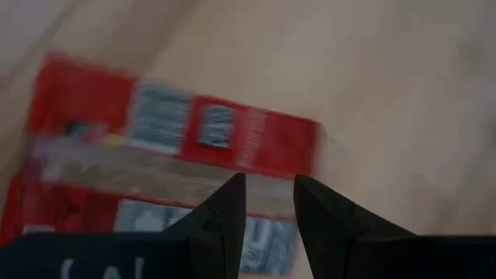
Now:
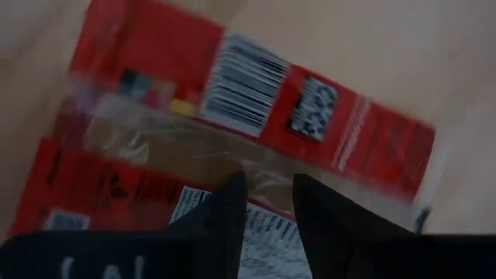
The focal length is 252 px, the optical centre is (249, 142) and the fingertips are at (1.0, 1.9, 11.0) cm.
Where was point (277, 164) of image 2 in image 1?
[194, 172]
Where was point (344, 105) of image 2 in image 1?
[240, 118]
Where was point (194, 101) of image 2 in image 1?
[122, 133]
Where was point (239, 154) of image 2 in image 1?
[163, 169]
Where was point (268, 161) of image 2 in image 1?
[186, 171]
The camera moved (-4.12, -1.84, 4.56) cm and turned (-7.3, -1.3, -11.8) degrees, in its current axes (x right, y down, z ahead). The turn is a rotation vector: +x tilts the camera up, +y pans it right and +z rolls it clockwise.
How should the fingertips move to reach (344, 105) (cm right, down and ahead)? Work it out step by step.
Match in image 1: (240, 118)
Lens distortion: small
Corrected for the turn = (240, 118) rotated by (7.3, 1.3, 11.8) degrees = (254, 84)
Parallax in x = 254 − 344 = -90 px
Pixels from centre = 254 − 249 = 5 px
Depth = (focal length × move right − pixels from centre × move ahead) / parallax = (252 × (-4.12) − 5 × 4.56) / (-90) = (-1038.24 − 22.8) / (-90) = -1061.04 / (-90) = 11.8 cm
Right of the camera = (x − centre x) × depth / focal length = (344 − 249) × 11.8 / 252 = 4.4 cm
Down from the camera = (y − centre y) × depth / focal length = (105 − 142) × 11.8 / 252 = -1.7 cm
Offset = (right, down, depth) − fingertips = (4.4, -1.7, 11.8) − (1.0, 1.9, 11.0) = (3.4, -3.6, 0.8) cm
Between the fingers? no
